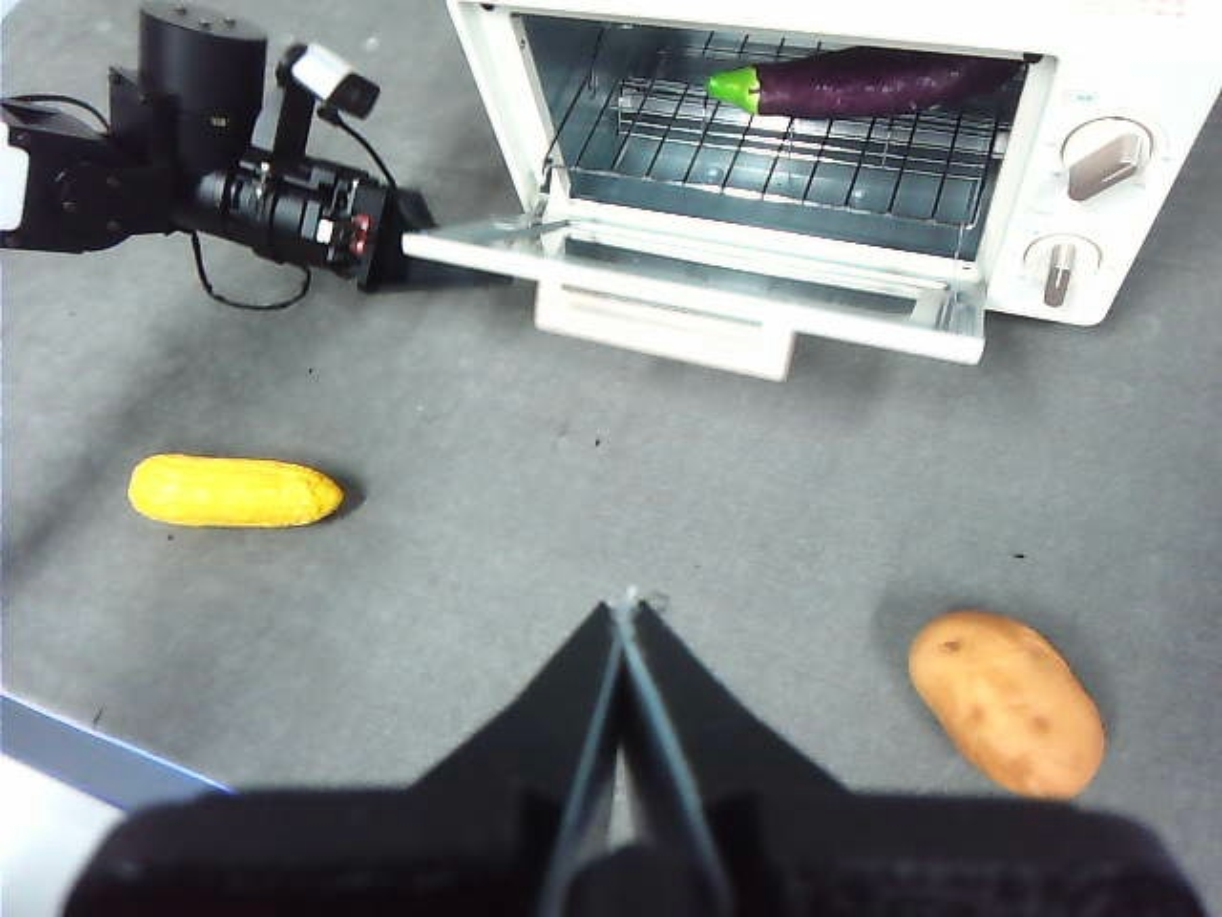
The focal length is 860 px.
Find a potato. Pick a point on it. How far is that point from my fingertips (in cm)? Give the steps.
Where the fingertips would meet: pixel (625, 621), depth ≈ 13.4 cm
Potato: pixel (1007, 702), depth ≈ 38.0 cm
Forward = object depth - fingertip depth = 38.0 - 13.4 = 24.6 cm
Right of the fingertips ≈ 16.7 cm
Down from the fingertips ≈ 8.2 cm
Distance = √(forward² + right² + down²) = √(24.6² + 16.7² + 8.2²) = 30.8 cm
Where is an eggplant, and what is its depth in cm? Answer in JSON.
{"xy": [869, 81], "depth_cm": 50.2}
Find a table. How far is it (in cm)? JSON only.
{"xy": [575, 518], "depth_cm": 51.5}
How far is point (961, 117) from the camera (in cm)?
54.6
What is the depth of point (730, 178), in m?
0.57
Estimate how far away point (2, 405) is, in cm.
62.4
